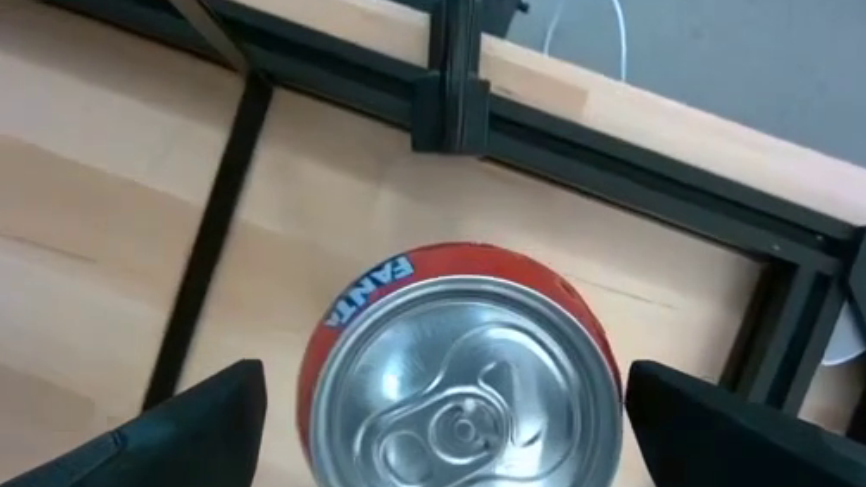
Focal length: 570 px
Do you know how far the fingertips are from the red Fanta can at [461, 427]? The straight-line distance between the gripper tips and the red Fanta can at [461, 427] is 1.1 cm.
